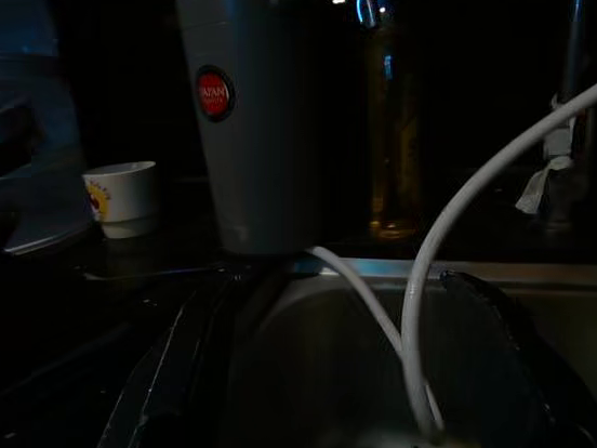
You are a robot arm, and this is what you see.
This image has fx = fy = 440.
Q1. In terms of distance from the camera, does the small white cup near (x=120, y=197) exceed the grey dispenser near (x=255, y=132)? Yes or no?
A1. Yes

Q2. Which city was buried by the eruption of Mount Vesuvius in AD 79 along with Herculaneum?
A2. Pompeii was buried by the eruption along with Herculaneum.

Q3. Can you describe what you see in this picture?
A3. In a very dark scene, a white hose or tube runs into a metal sink, with a tall grey container bearing a round red sticker, a small white cup and an amber bottle-like object behind it, and dark gripper fingers in front.

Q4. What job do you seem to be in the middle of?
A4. Possibly working at a sink

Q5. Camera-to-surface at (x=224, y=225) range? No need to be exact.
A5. Somewhere near 45 cm.

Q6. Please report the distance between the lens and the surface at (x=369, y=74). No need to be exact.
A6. It's roughly 41 cm from the lens.

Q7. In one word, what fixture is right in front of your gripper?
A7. Sink

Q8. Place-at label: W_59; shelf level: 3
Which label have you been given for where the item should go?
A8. The item should go to the place labelled W_59.

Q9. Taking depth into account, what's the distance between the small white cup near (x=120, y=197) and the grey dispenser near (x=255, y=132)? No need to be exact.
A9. My estimate is 21 cm.

